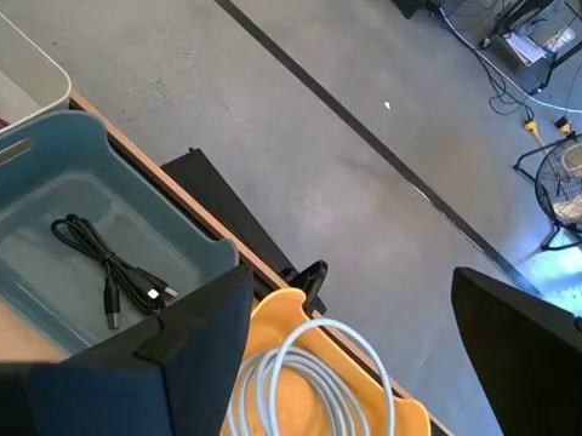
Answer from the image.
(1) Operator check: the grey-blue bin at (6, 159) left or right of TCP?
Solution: left
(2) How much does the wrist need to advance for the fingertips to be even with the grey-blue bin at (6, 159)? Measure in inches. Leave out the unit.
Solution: 8.3
